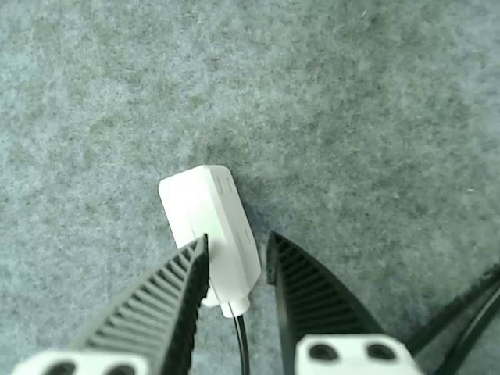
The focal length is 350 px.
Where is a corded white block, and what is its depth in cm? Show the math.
Location: (200, 198)
Opposite edges: (189, 169), (241, 314)
Apparent span = √((241 - 189)² + (314 - 169)²) = 154 px
Physical span ≈ 5.9 cm
Distance = focal length × physical span / apparent span = 350 × 5.9 / 154 = 13.4 cm
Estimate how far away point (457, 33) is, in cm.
14.6
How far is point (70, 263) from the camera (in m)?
0.15
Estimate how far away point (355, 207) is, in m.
0.15
